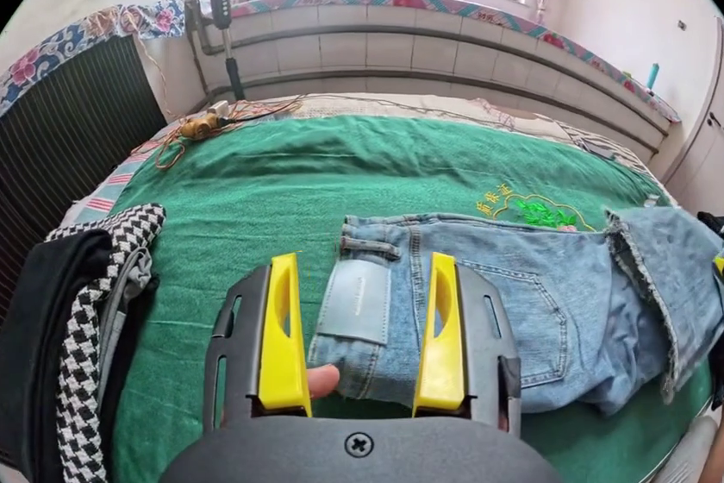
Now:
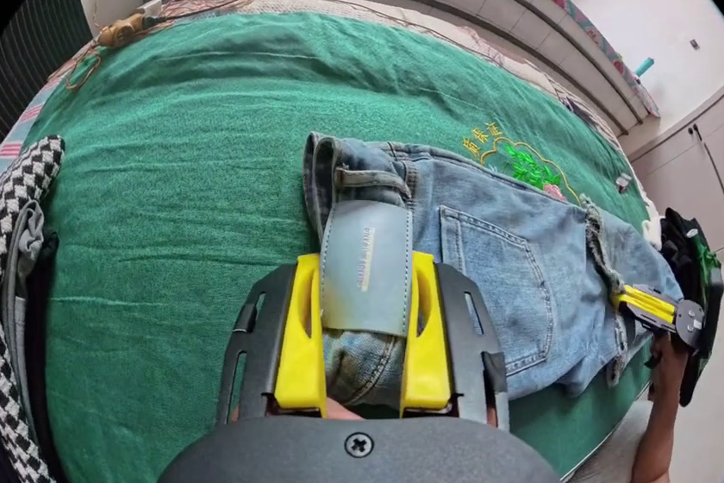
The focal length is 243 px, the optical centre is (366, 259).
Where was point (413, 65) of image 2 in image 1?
[430, 150]
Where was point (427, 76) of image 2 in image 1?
[443, 156]
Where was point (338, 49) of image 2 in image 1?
[371, 146]
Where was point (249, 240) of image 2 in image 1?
[314, 288]
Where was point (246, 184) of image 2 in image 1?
[312, 251]
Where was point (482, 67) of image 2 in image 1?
[491, 136]
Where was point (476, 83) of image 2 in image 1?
[485, 153]
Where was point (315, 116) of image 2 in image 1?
[358, 201]
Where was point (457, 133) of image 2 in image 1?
[470, 199]
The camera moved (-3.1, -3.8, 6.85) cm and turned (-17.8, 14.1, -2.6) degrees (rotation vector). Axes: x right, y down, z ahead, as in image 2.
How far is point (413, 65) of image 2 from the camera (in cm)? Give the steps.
In image 1: (430, 150)
Lens distortion: too large to triangulate
Estimated depth ≈ 28.1 cm
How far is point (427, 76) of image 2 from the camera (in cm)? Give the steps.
In image 1: (443, 156)
Lens distortion: too large to triangulate
Estimated depth ≈ 28.4 cm
